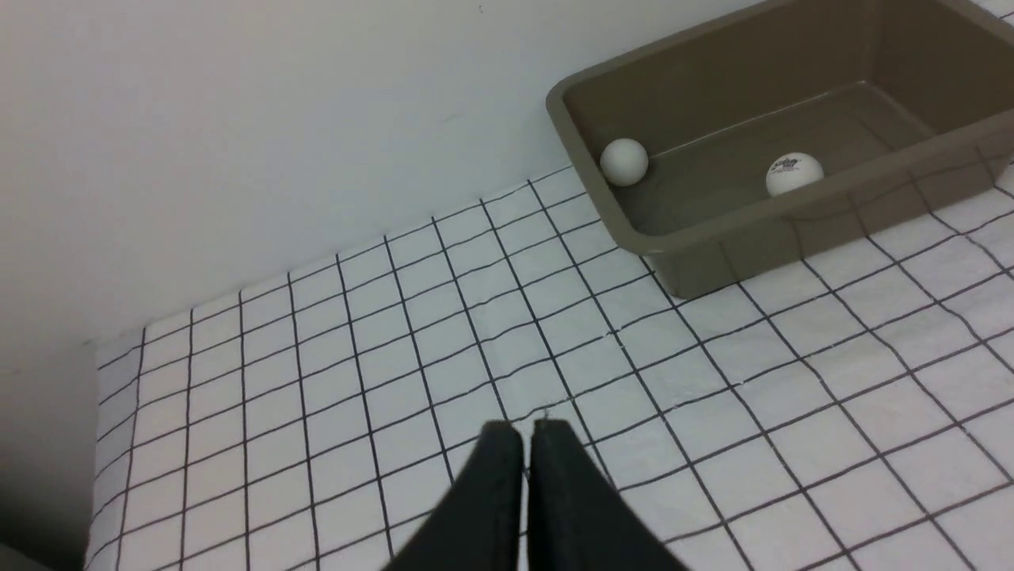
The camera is 16 inches above the table.
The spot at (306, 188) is 3 inches above the table.
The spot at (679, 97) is 2 inches above the table.
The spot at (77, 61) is 9 inches above the table.
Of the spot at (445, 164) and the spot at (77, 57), the spot at (77, 57) is higher.
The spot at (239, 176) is 4 inches above the table.
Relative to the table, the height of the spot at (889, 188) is 2 inches.
